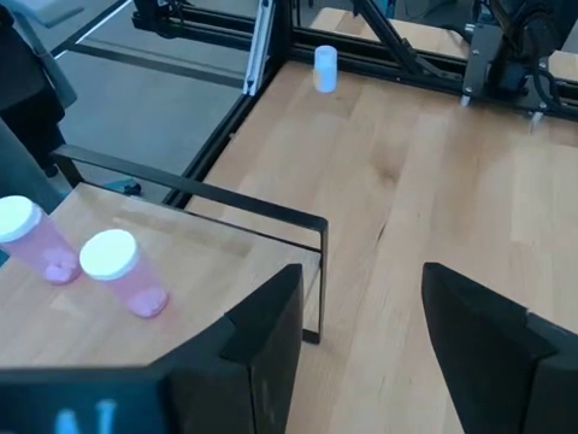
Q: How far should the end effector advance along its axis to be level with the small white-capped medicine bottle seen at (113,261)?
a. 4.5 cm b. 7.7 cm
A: b
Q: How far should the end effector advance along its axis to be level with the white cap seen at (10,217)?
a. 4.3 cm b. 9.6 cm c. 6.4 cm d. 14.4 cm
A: b
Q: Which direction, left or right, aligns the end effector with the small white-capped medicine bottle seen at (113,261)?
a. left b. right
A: a
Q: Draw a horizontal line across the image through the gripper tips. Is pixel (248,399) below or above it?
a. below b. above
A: a
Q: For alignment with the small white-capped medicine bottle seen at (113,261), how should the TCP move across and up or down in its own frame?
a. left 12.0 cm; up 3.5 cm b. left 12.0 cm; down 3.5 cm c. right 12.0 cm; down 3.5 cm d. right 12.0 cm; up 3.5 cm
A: b
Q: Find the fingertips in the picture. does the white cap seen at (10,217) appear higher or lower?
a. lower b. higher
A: b
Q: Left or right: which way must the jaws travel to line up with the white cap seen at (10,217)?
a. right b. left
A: b
